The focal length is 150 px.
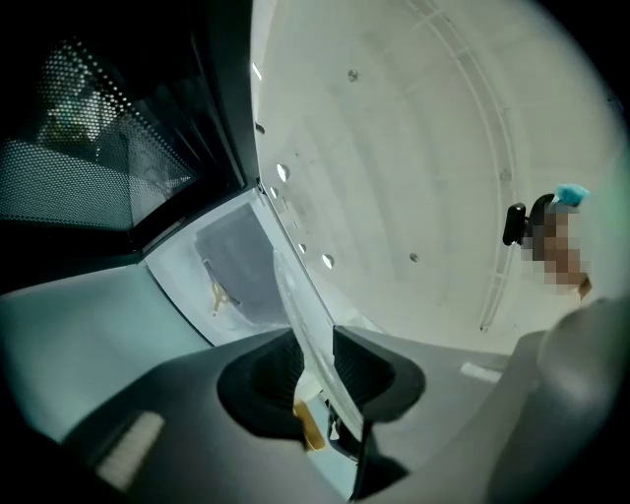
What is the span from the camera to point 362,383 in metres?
0.064

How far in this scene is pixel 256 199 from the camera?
209 millimetres

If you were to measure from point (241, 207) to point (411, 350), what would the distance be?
0.801 ft

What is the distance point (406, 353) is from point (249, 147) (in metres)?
0.170

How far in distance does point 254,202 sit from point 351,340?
0.215 meters

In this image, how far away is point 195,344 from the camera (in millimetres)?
197

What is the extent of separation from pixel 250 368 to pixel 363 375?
0.188 ft

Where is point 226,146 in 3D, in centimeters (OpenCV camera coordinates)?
(-6.9, -8.2, 9.0)

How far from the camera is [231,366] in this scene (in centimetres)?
4.6

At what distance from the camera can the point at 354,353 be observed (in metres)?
0.073

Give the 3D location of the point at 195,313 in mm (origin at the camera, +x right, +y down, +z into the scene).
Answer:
(-222, 112, 216)

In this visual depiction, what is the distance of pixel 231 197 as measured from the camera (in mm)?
184

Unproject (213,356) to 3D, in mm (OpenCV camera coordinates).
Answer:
(-45, 46, 49)

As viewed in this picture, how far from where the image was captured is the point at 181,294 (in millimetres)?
206

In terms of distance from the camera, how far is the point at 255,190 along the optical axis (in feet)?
0.670

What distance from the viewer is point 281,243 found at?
0.235m
